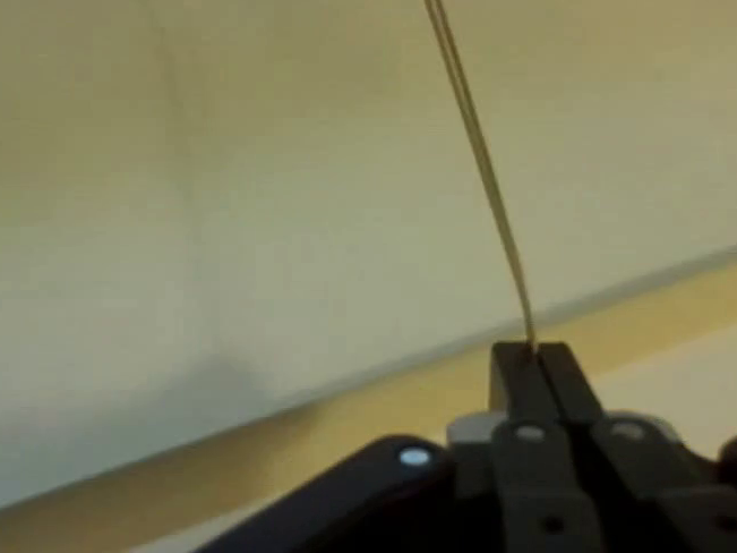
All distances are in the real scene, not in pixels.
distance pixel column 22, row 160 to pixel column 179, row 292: 0.068 meters.
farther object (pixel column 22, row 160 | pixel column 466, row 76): Pixel column 466, row 76.
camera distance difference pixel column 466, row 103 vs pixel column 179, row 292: 0.043 meters.
